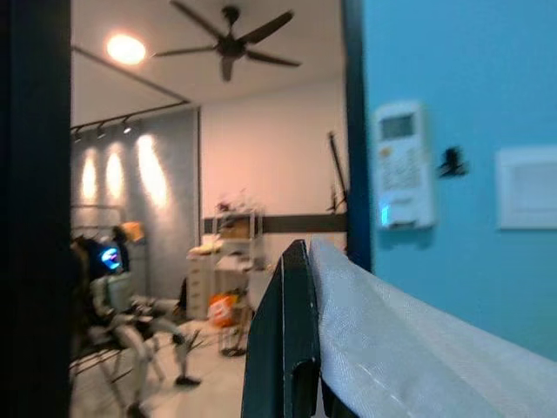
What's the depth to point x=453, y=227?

I'd estimate 14.8 in.

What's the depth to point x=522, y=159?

I'd estimate 13.9 in.

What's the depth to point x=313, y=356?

I'd estimate 2.6 in.

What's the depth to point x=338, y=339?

I'd estimate 2.7 in.

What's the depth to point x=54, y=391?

I'd estimate 33.0 in.

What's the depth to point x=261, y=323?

I'd estimate 3.1 in.

